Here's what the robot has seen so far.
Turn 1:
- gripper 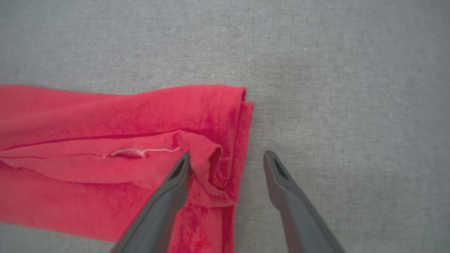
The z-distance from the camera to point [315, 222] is 61mm.
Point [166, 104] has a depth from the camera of 126mm.
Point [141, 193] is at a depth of 123mm.
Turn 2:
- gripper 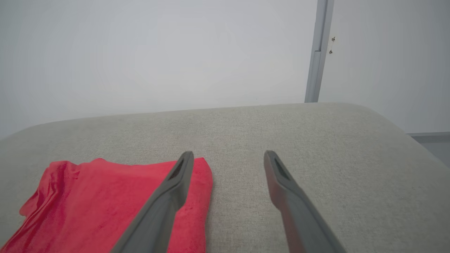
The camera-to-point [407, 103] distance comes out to 652mm.
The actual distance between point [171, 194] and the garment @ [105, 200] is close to 158mm.
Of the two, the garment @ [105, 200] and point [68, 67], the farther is point [68, 67].
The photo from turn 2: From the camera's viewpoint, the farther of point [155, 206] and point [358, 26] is point [358, 26].
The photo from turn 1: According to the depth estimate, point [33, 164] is 129mm from the camera.
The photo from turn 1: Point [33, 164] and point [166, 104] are 116mm apart.
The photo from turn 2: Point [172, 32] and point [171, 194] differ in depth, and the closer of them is point [171, 194].
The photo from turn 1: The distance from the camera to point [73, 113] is 131mm.
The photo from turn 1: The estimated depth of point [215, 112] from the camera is 118mm.
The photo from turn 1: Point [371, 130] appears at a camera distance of 120mm.
